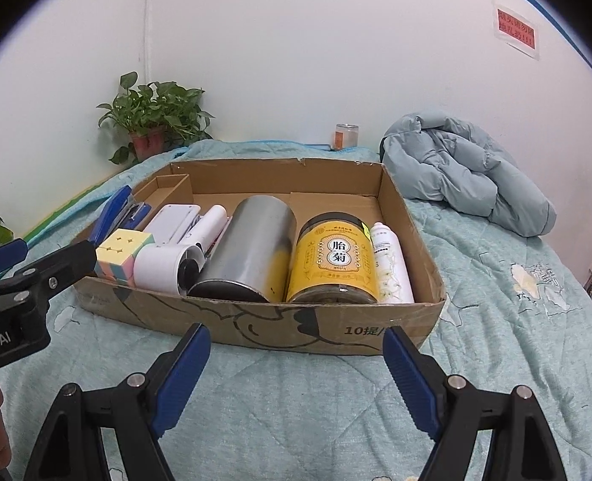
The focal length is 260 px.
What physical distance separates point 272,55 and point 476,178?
835 millimetres

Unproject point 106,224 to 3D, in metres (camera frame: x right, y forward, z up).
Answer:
(-0.259, 0.289, 0.026)

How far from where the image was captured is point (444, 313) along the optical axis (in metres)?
0.266

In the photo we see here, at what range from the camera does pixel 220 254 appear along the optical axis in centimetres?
23.3

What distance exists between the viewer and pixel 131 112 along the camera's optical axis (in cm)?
72.4

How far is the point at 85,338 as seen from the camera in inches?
8.87

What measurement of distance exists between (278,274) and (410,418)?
0.177 m

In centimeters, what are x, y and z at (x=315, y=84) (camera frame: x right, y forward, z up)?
(7.2, 87.3, 60.2)

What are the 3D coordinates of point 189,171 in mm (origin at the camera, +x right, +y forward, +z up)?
(-230, 519, 151)

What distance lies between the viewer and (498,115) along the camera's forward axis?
78.5 centimetres

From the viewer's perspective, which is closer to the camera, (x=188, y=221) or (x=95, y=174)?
(x=188, y=221)

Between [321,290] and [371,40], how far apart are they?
1005 mm

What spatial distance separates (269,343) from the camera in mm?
232

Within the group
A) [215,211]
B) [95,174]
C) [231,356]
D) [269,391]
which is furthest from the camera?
[95,174]

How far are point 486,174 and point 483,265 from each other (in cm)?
26.5

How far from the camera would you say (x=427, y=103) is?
841 millimetres

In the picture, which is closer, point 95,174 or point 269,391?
point 269,391

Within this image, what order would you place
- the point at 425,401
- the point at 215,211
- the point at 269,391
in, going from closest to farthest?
the point at 425,401 → the point at 269,391 → the point at 215,211

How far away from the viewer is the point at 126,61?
0.738 m

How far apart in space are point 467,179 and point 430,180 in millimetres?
86

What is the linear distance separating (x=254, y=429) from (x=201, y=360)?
0.400ft

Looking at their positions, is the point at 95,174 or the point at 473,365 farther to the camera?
the point at 95,174

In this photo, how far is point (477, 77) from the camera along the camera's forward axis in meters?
0.723
